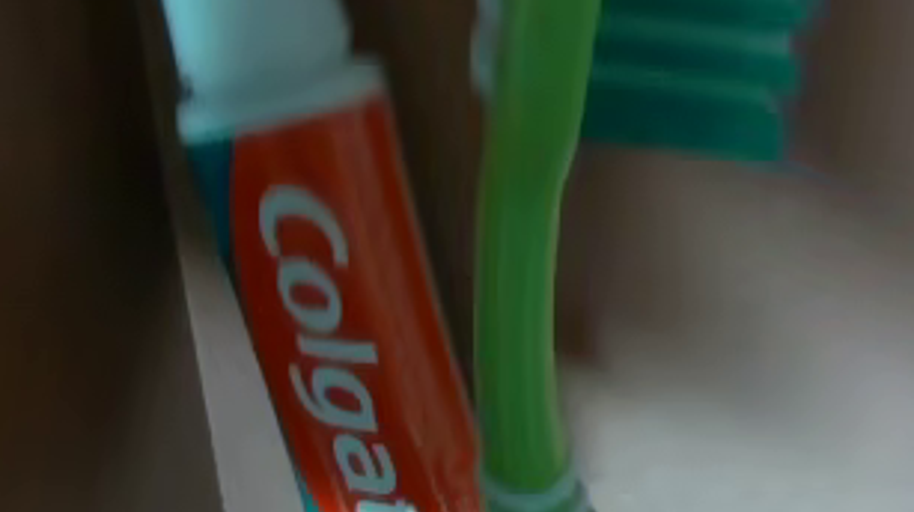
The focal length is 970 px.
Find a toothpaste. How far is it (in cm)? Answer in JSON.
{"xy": [290, 141], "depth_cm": 9.9}
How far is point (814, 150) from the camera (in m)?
0.116
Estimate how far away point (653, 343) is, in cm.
12.3
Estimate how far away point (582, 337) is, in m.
0.123
